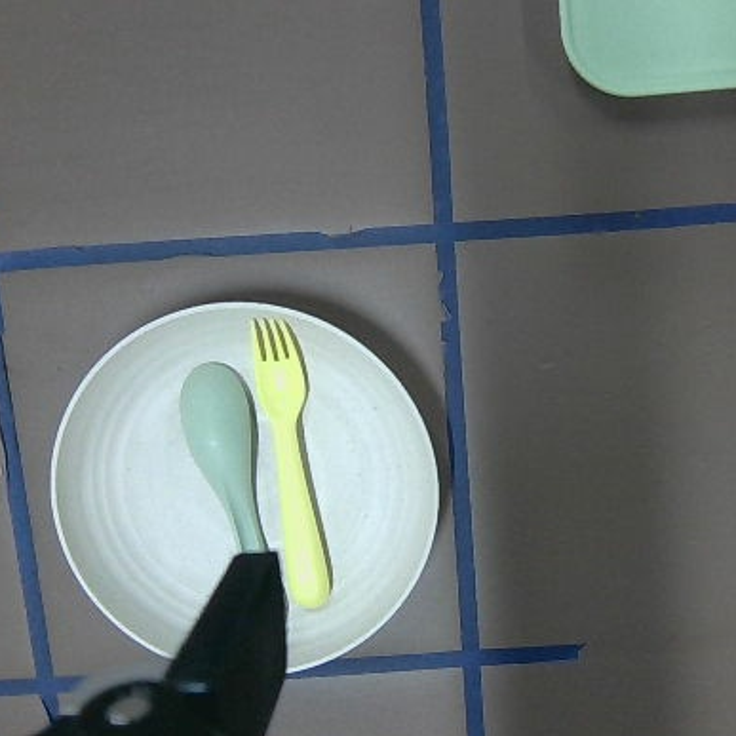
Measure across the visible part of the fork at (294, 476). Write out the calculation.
Actual size ≈ 15.9 cm
Edge pixels: (272, 319), (313, 607)
Size in pixels = √((313 - 272)² + (607 - 319)²) = 291 px
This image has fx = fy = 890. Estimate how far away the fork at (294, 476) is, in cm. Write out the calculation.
Distance = focal length × actual size / size in pixels = 890 × 15.9 / 291 = 48.6 cm
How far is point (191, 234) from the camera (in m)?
0.47
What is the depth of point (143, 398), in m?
0.47
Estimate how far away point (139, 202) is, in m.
0.46
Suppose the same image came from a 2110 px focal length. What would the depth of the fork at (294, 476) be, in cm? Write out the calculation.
Distance = focal length × actual size / size in pixels = 2110 × 15.9 / 291 = 115.3 cm
